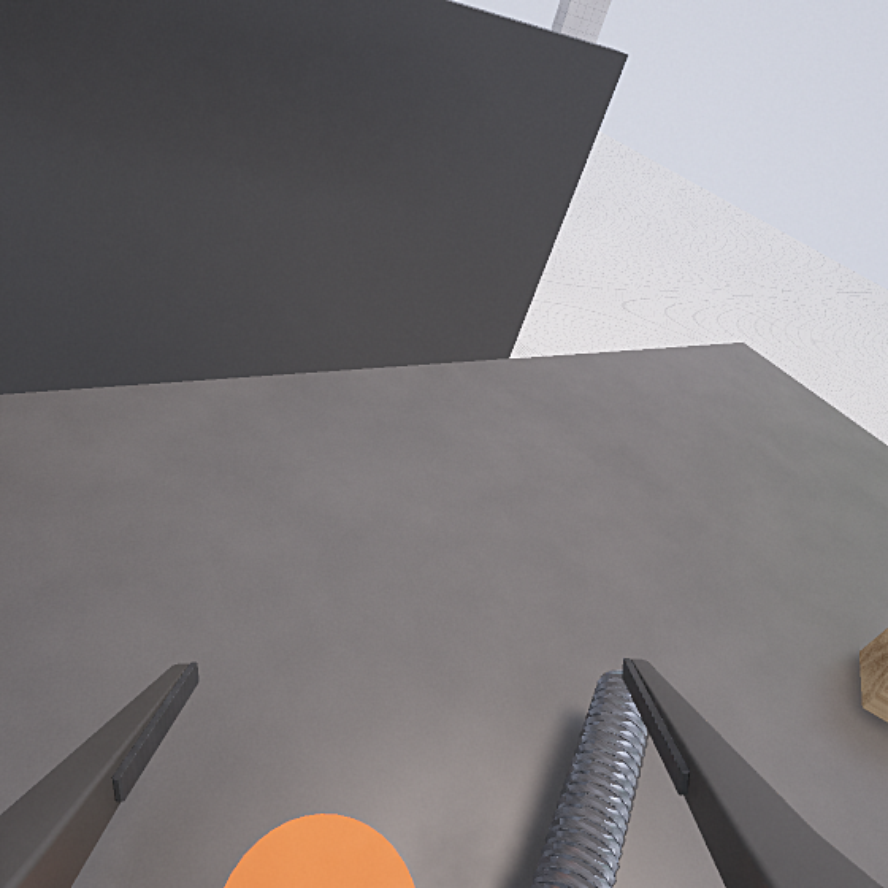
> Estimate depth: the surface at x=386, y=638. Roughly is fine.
225 mm
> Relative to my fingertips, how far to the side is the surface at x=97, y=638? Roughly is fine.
100 mm to the left
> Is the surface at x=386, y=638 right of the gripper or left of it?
Left
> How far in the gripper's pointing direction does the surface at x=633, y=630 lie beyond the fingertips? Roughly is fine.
96 mm
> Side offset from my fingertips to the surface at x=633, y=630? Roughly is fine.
87 mm to the right
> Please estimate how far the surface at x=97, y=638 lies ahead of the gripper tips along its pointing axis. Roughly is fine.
40 mm
